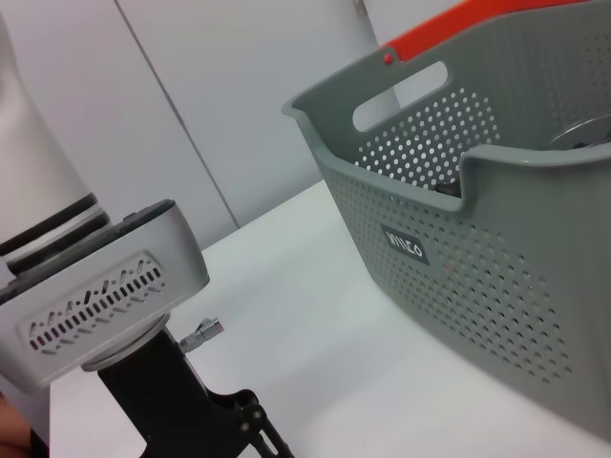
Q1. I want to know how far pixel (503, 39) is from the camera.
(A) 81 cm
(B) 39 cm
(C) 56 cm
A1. C

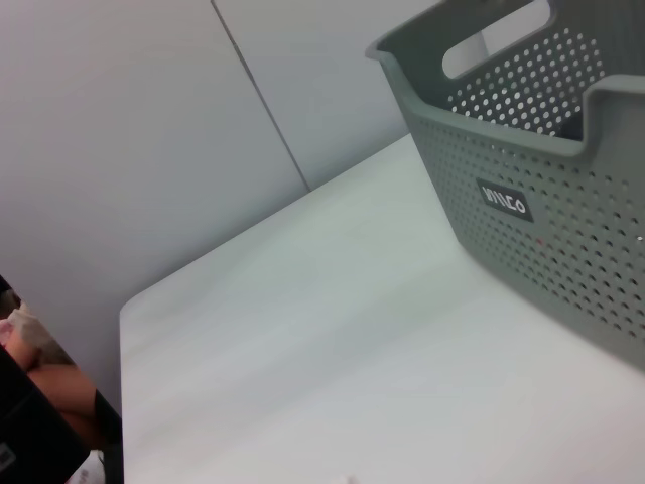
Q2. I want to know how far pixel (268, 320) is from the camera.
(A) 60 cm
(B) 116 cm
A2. A

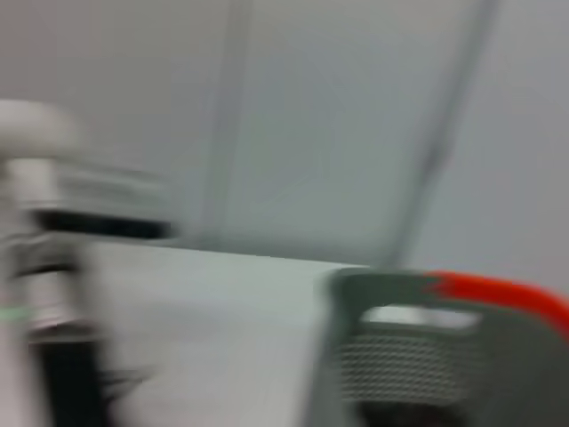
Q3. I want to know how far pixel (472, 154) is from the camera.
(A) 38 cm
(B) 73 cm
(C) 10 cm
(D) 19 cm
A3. B

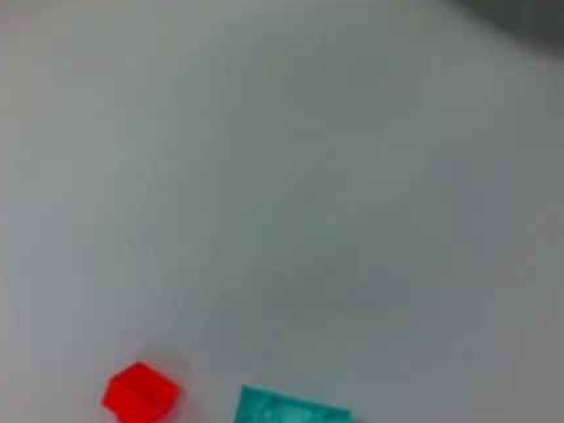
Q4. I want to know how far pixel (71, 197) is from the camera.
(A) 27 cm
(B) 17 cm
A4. A

